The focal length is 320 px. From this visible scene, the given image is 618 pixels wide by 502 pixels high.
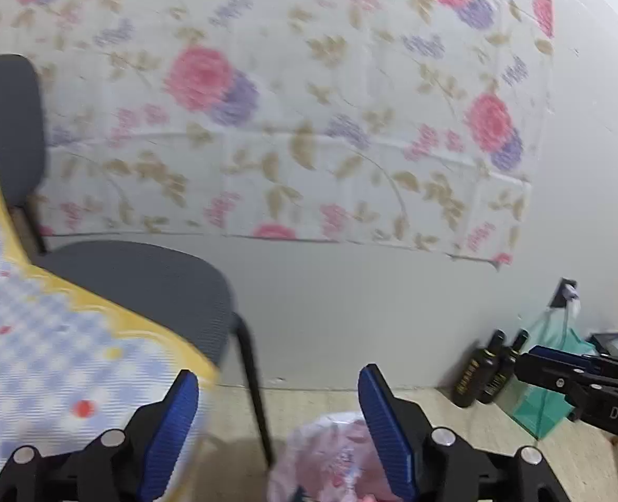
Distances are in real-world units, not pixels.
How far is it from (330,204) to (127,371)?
16.90 inches

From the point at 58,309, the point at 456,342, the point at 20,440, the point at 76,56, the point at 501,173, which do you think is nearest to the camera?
the point at 20,440

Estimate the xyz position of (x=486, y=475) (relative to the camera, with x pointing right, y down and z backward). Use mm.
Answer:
(48, 55, -59)

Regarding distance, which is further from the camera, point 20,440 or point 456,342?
point 456,342

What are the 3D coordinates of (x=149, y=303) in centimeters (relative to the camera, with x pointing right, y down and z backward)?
(-14.8, 4.6, -27.3)

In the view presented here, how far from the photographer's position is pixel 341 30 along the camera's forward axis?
423mm

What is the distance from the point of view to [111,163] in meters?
0.480

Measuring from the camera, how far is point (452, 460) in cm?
6.2

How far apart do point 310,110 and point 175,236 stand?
0.324 meters

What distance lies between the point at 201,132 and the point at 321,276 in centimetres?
34.1

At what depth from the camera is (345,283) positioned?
2.057ft

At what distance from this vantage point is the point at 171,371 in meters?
0.211

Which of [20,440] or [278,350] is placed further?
[278,350]

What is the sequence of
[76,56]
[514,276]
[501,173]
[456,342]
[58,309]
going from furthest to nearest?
[456,342] > [514,276] > [501,173] > [76,56] > [58,309]

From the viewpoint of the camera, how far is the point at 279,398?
0.736 meters

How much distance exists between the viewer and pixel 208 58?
0.427 meters

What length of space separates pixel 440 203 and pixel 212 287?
445mm

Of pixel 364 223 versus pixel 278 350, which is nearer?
pixel 364 223

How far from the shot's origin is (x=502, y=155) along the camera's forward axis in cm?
52.5

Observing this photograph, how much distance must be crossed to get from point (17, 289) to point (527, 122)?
87.5 centimetres

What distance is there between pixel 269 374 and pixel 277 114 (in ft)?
1.882

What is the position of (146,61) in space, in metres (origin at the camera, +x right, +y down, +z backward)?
(-0.251, -0.323, -0.413)

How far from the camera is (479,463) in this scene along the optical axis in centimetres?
6.2
